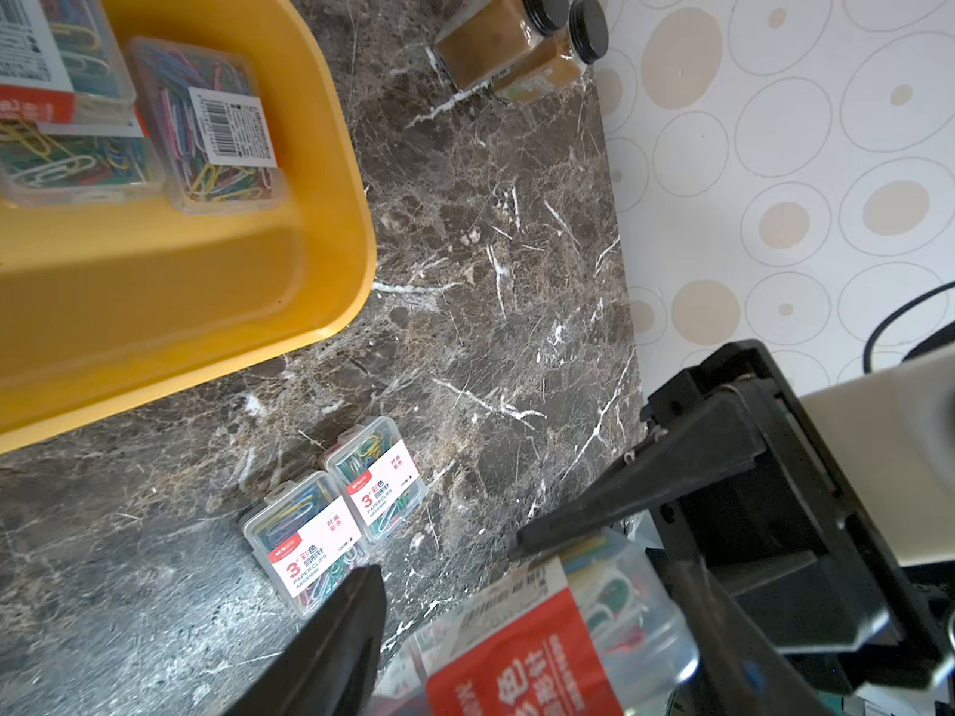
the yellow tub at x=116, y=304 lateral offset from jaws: Left 0.19 meters
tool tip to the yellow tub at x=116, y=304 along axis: 0.12 meters
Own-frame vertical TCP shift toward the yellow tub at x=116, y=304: Up
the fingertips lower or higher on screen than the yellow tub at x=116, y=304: Lower
